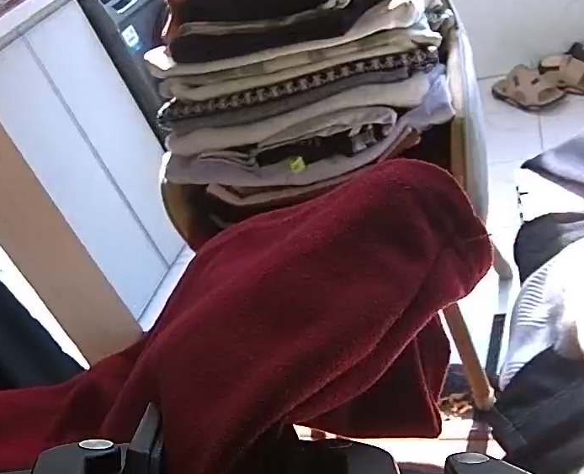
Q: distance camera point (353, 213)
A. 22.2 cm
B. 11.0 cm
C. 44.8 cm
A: B
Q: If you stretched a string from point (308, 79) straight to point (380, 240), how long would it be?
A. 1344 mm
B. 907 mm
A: B
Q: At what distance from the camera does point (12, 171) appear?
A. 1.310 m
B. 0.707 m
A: A
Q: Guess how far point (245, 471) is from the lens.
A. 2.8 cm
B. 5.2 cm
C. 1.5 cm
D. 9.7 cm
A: D
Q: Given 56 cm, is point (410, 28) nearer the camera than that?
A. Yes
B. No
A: B
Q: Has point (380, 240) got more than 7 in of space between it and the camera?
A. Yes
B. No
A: B
